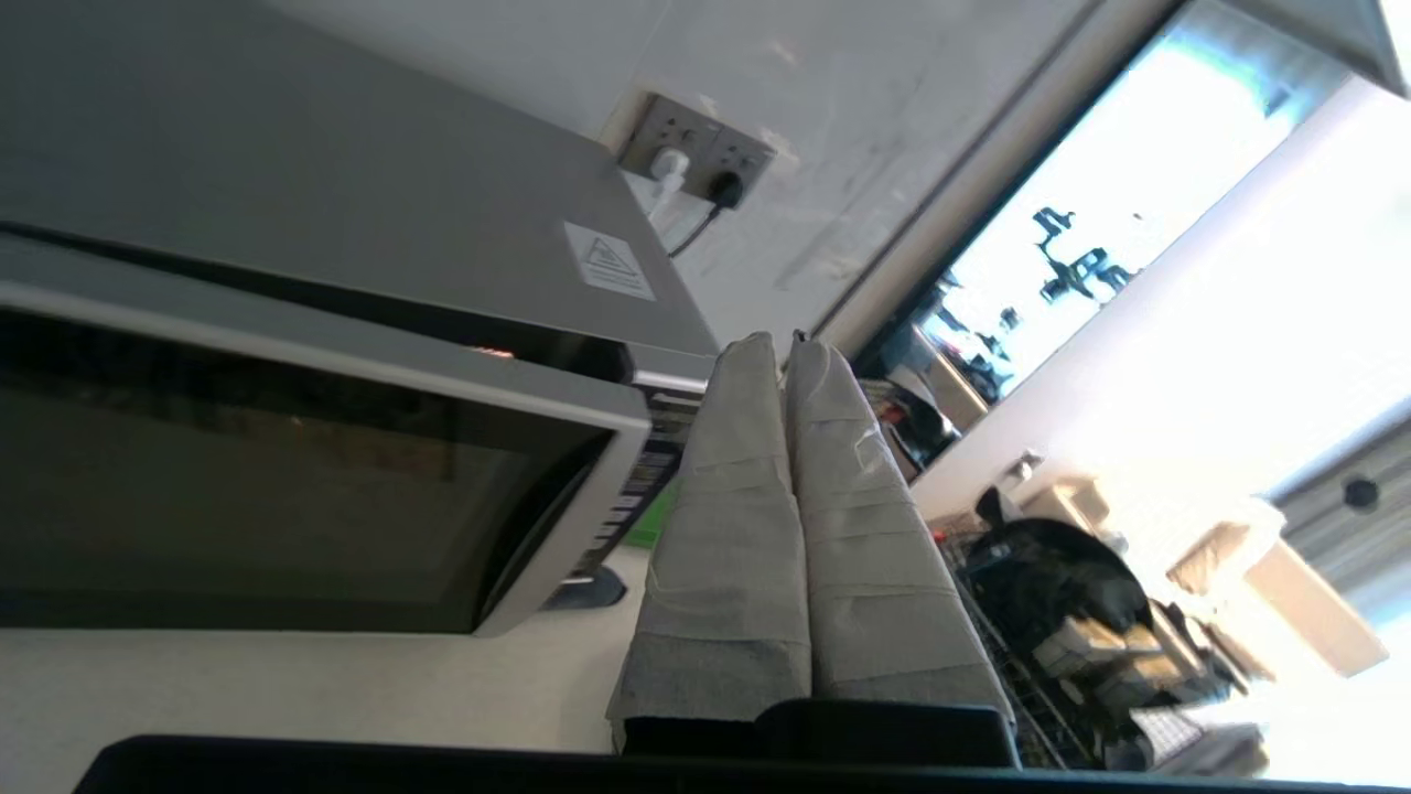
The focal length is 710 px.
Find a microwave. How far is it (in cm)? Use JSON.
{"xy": [359, 343], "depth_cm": 35.2}
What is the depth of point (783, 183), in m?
0.816
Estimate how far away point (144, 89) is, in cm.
40.2
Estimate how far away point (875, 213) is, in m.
0.902
